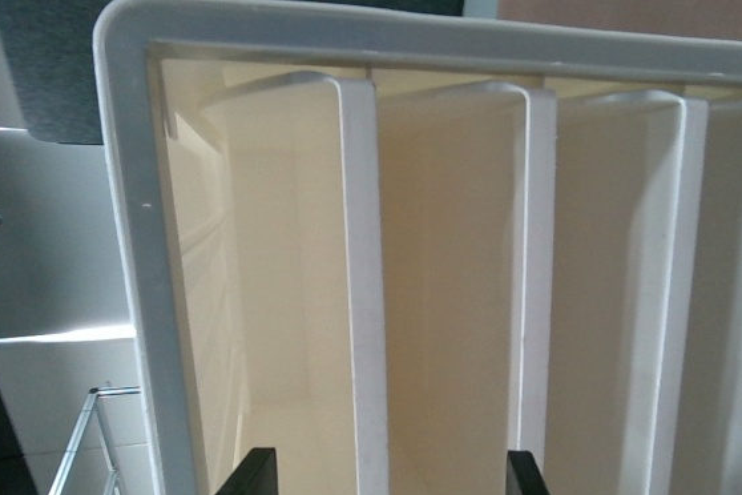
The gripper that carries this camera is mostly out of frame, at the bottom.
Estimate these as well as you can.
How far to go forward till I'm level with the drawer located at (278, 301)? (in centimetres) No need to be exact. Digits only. 37
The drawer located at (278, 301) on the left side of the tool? yep
